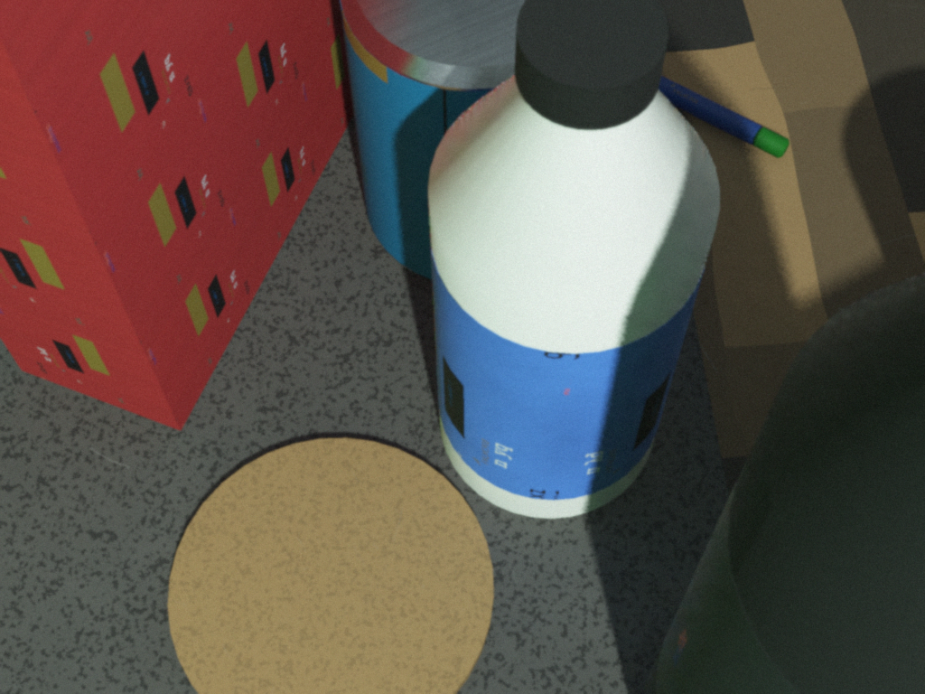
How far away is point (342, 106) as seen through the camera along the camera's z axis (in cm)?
46.5

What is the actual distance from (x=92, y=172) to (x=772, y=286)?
0.232 meters

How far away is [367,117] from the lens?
15.31 inches

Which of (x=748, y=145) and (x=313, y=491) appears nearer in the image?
(x=313, y=491)

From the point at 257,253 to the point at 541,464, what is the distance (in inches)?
4.90

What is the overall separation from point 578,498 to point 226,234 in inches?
5.16

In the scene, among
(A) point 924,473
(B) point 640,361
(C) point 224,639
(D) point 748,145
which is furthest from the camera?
(D) point 748,145

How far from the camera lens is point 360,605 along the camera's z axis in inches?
15.41

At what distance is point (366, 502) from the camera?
40.6 cm

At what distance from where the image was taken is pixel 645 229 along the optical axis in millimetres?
290

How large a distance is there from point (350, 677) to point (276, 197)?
15.3cm

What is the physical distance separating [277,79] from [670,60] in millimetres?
161

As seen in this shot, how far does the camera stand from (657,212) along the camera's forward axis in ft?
0.952

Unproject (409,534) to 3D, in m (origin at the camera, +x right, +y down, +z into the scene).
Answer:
(-0.016, 0.056, 0.402)

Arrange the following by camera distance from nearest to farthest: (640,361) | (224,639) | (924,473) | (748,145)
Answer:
(924,473) < (640,361) < (224,639) < (748,145)

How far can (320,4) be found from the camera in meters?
0.413

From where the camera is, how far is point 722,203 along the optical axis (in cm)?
46.1

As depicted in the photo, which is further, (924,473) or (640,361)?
(640,361)

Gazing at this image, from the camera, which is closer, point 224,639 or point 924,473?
point 924,473

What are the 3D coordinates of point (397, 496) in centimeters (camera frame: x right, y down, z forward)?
(-2.0, 4.5, 40.7)

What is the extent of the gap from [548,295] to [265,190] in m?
0.154

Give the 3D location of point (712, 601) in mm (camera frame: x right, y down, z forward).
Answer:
(49, 50, 263)

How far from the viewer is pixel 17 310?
0.386 metres
